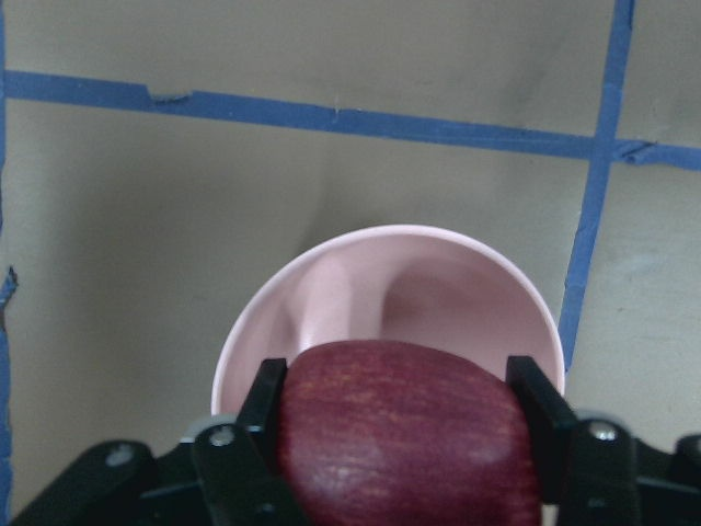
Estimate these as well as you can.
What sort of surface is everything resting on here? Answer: A greyish-tan surface marked with blue tape
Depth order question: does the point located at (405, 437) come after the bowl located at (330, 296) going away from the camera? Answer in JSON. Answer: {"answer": false}
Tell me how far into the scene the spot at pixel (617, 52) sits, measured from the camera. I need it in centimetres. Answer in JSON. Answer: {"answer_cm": 21.6}
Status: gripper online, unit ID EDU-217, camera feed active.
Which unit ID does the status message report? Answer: The status message reports unit ID EDU-217.
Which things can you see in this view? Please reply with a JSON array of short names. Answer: ["dark red rounded object", "pink bowl", "blue tape", "black gripper fingers"]
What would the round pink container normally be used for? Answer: Holding or serving food
